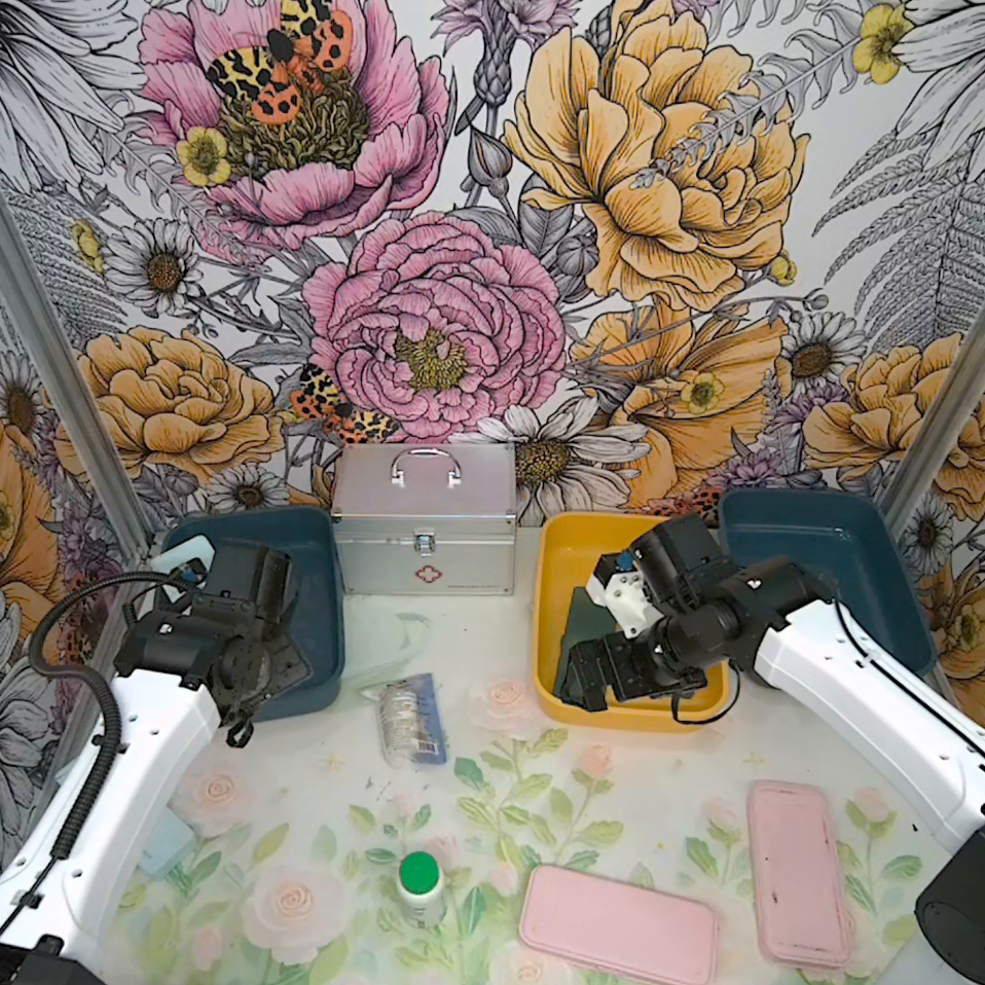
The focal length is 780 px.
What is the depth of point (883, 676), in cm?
52.2
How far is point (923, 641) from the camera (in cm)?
102.8
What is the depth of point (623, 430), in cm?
112.4
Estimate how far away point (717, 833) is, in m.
0.924
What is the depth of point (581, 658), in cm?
73.6
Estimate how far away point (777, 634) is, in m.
0.556
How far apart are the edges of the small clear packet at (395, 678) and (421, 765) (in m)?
0.122
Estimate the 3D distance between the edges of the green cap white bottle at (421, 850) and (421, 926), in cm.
8.5
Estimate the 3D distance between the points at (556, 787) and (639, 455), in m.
0.512
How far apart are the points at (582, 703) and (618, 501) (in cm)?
56.4
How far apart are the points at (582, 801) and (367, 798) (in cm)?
26.4
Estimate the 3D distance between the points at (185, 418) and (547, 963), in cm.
86.0
